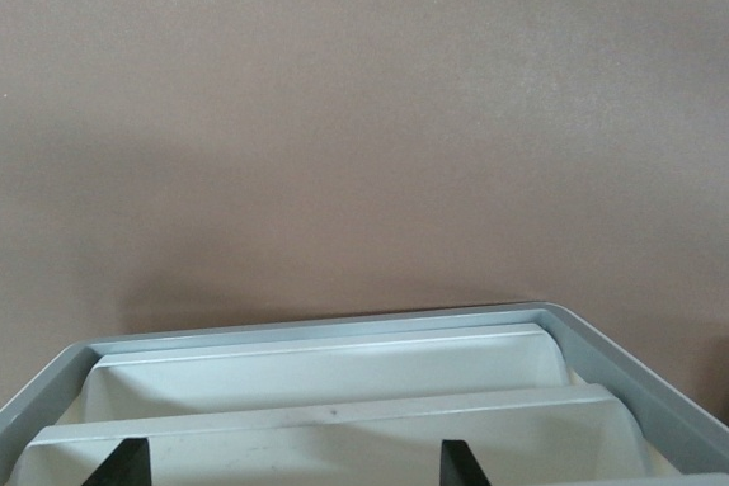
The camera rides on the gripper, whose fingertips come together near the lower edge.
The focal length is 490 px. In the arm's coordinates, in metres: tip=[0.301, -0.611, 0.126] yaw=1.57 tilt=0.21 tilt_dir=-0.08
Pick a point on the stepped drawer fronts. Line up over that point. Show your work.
Stepped drawer fronts: at (323, 423)
Where the gripper would land: (295, 468)
Error right in the picture ≈ 0.008 m
Error up in the picture ≈ -0.009 m, after correcting for the viewing angle (in raw pixels, the point is above the landing spot)
Picture right, in the arm's axes = (cos(yaw), sin(yaw)) = (cos(1.57), sin(1.57)) = (0.001, 1.000)
Picture up, in the arm's axes = (-sin(yaw), cos(yaw)) = (-1.000, 0.001)
Move = error right * picture right + error up * picture up = 0.008 * (0.001, 1.000) + (-0.009) * (-1.000, 0.001) = (0.009, 0.008) m
New position = tip + move = (0.301, -0.611) + (0.009, 0.008) = (0.310, -0.603) m
Distance to move = sqrt(0.009^2 + 0.008^2) = 0.012 m
Lined up to begin with (within 0.02 m)? 0.012 < 0.02, so yes
